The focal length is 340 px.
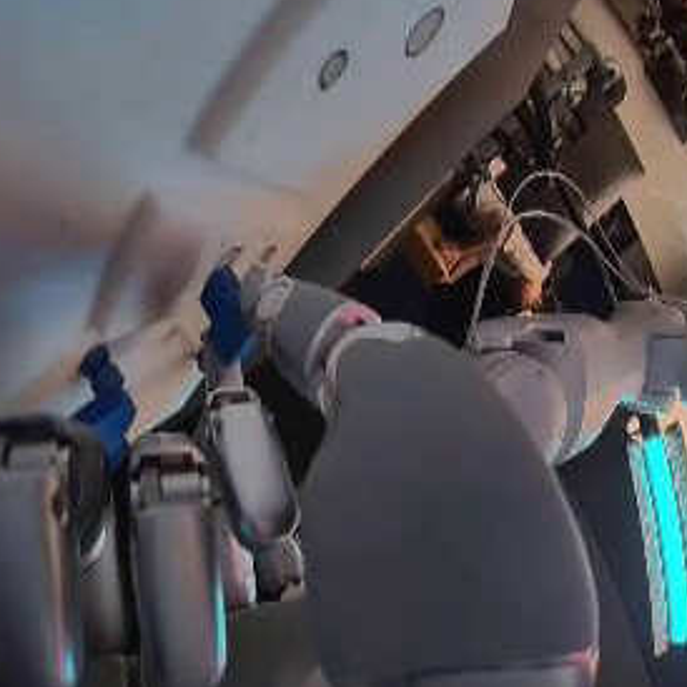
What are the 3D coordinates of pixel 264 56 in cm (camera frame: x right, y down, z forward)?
(-2.0, -6.4, 8.1)

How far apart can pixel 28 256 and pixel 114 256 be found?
0.03 m

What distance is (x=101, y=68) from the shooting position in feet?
0.17

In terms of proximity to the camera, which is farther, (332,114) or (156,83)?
(332,114)

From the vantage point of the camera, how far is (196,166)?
0.10m

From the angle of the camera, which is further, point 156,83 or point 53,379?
point 53,379

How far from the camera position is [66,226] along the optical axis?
70 mm

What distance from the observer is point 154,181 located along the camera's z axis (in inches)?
3.44

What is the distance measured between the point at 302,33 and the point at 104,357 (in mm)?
128

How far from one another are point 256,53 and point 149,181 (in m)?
0.04

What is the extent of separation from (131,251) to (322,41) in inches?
3.14

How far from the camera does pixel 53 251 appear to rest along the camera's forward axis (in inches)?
2.78

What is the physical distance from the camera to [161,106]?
7.1 cm

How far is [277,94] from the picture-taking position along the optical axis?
0.09 meters

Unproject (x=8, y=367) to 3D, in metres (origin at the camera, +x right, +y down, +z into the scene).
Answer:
(-0.106, 0.002, 0.075)

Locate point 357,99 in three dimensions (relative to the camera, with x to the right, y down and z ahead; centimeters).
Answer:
(0.7, -8.3, 13.2)

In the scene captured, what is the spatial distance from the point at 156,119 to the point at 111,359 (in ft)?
0.33

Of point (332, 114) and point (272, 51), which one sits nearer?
point (272, 51)

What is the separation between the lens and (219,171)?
0.11 m

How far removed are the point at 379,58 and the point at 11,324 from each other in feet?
0.48

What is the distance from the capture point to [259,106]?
92 millimetres
